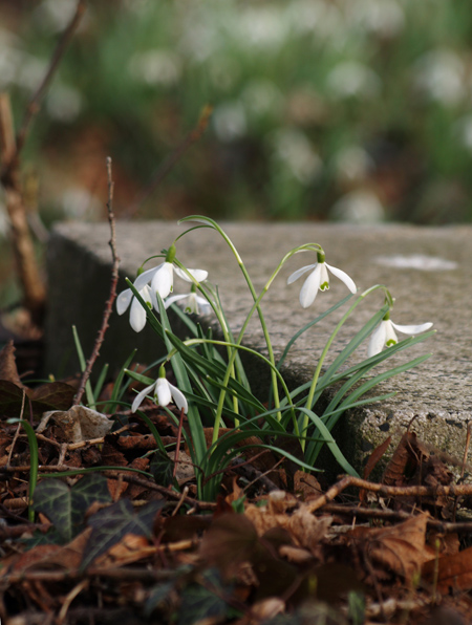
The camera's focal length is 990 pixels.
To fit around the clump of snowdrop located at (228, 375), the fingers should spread 5.8 inches.
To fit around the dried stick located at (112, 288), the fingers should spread 0.1 inches.
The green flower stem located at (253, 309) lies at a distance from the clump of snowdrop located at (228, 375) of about 1.4 inches.
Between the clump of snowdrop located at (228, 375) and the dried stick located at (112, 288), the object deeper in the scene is the dried stick.
